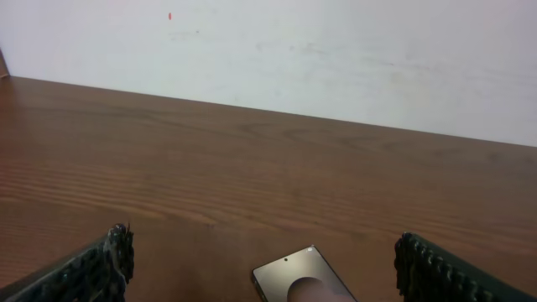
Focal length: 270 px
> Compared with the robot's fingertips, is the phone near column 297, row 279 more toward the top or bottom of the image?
bottom
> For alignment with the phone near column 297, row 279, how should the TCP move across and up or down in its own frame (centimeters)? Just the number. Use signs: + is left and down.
[-2.6, 15.2]
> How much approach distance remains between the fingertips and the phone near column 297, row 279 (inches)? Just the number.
4.3
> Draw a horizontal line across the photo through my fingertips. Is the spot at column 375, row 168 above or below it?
above
